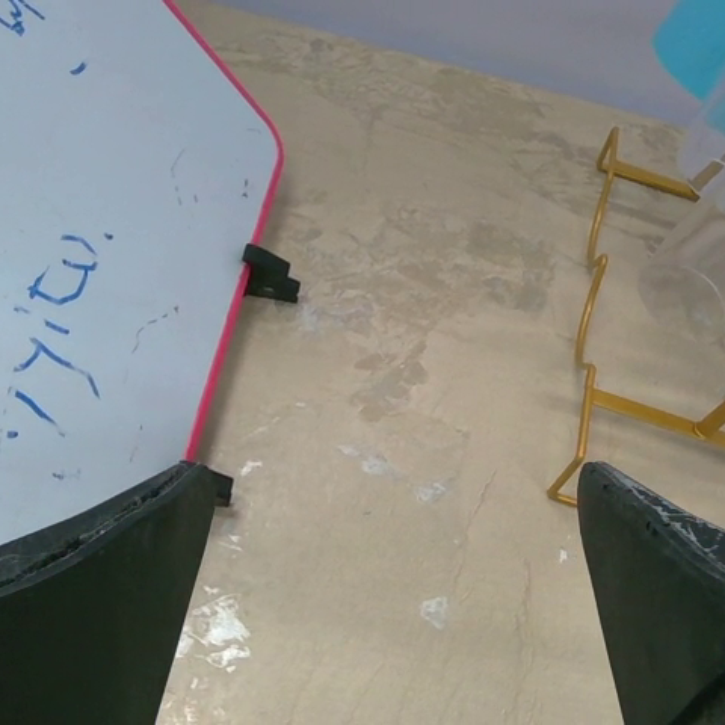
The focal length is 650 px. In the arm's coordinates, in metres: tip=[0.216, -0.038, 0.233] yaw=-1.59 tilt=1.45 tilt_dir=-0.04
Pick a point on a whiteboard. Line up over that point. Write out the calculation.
Whiteboard: pixel (32, 157)
Where the gripper would land: (331, 668)
Error right in the image ≈ -0.165 m
Error up in the image ≈ 0.187 m
Image right, in the arm's axes = (cos(yaw), sin(yaw)) = (cos(-1.59), sin(-1.59)) = (-0.019, -1.000)
Image up, in the arm's axes = (-sin(yaw), cos(yaw)) = (1.000, -0.019)
Move = error right × image right + error up × image up = -0.165 × (-0.019, -1.000) + 0.187 × (1.000, -0.019) = (0.190, 0.161) m
Goal = tip + move = (0.216, -0.038) + (0.190, 0.161) = (0.406, 0.123) m
Distance to move = √(0.190² + 0.161²) = 0.249 m
Lined up already (within 0.02 m)? 0.249 ≥ 0.02, so no
